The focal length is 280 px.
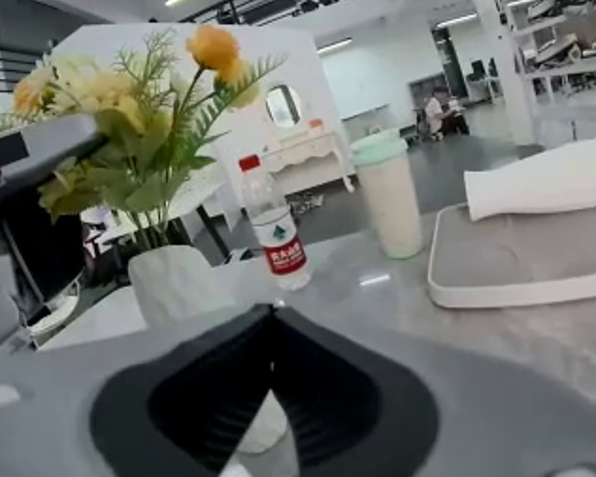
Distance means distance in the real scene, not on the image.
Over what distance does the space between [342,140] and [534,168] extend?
130.98 inches

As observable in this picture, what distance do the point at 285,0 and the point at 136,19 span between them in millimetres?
4650

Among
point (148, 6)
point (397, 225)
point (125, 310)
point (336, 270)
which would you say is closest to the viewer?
point (397, 225)

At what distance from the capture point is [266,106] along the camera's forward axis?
3401 millimetres

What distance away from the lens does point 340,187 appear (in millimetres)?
3694

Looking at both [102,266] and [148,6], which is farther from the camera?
[148,6]

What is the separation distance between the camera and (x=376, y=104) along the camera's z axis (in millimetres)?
5320

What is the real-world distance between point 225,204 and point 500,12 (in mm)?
3851

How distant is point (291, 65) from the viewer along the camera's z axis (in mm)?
3177

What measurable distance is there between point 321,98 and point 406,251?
3.40m

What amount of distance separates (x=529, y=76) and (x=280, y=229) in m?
3.25

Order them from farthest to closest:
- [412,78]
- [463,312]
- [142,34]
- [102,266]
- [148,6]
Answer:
[148,6] → [412,78] → [142,34] → [102,266] → [463,312]

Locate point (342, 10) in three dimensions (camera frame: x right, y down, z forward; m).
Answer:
(0.898, -3.990, 4.035)

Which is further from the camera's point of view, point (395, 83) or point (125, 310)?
point (395, 83)

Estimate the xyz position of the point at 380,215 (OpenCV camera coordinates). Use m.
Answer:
(0.125, -0.032, 0.434)

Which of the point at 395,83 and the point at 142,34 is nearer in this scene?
the point at 142,34

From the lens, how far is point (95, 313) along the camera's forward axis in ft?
2.07

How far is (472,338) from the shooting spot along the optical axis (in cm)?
28.1

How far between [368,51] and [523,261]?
601.7cm

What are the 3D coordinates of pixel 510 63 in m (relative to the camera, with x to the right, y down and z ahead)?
(2.198, -1.603, 2.173)

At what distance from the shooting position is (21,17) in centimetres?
269.6

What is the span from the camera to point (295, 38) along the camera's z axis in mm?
3038

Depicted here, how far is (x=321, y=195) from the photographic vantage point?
3.56 metres
